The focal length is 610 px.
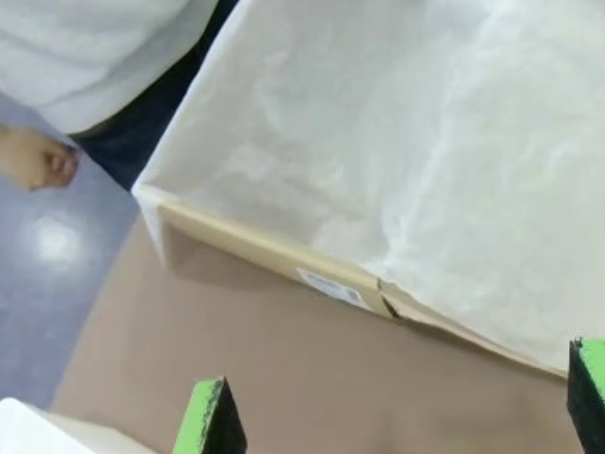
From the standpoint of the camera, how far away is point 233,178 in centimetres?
55.6

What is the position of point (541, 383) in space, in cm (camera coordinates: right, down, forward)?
(18.4, 12.7, 44.9)

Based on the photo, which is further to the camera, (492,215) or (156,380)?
(156,380)

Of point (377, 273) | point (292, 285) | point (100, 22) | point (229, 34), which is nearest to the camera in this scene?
point (377, 273)

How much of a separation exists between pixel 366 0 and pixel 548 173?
11.73 inches

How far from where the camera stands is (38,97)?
28.04 inches

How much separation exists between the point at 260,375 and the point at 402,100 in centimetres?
27.6

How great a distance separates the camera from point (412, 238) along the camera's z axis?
1.295ft

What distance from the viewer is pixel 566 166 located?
1.421 feet

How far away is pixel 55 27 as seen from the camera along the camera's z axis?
62.9 cm

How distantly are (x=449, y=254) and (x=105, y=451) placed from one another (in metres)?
0.283

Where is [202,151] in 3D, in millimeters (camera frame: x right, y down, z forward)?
(-84, -61, 505)

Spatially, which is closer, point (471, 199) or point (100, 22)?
point (471, 199)

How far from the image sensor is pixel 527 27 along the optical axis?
434 mm

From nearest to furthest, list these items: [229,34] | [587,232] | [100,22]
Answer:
[587,232]
[229,34]
[100,22]

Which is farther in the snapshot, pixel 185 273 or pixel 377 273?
pixel 185 273

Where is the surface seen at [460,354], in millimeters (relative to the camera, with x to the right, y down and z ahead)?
(124, 104, 476)

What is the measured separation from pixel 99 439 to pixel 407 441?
24.3 cm

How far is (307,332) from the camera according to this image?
0.520 meters

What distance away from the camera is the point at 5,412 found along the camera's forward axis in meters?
0.414

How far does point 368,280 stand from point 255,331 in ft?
0.574

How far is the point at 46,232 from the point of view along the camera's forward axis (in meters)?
1.888

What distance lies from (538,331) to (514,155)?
0.422 feet
